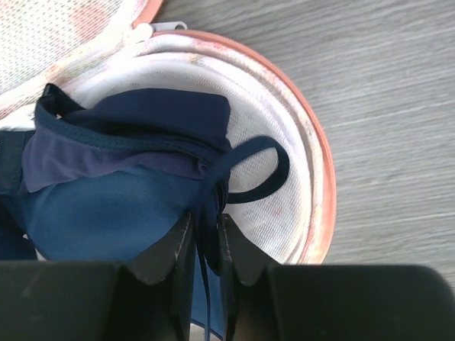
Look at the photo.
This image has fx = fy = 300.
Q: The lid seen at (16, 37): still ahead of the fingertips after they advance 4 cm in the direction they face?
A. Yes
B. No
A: A
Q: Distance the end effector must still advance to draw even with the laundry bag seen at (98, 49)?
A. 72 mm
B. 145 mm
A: A
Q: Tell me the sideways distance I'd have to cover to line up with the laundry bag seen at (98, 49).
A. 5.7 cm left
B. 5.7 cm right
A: A
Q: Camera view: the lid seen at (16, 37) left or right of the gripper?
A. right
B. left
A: B
